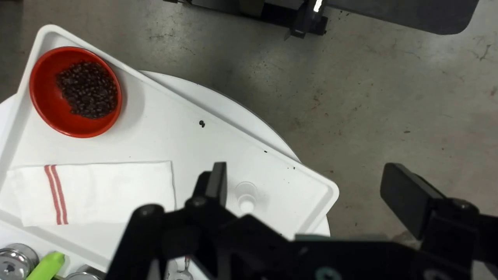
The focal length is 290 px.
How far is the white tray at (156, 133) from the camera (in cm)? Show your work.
True span ≈ 65.7 cm
Edge pixels: (16, 99), (329, 208)
Apparent span = sqrt((329 - 16)^2 + (208 - 99)^2) = 331 px
Depth = focal length * true span / apparent span = 290 * 65.7 / 331 = 57.6 cm
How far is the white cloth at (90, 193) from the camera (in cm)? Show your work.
True span ≈ 33.4 cm
Edge pixels: (16, 196), (174, 190)
Apparent span = sqrt((174 - 16)^2 + (196 - 190)^2) = 158 px
Depth = focal length * true span / apparent span = 290 * 33.4 / 158 = 61.3 cm
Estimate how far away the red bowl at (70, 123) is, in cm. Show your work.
True span ≈ 16.0 cm
Edge pixels: (56, 130), (94, 54)
Apparent span = sqrt((94 - 56)^2 + (130 - 54)^2) = 85 px
Depth = focal length * true span / apparent span = 290 * 16.0 / 85 = 54.6 cm
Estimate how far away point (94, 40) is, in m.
1.263
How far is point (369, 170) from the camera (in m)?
1.362
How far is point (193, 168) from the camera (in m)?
0.604
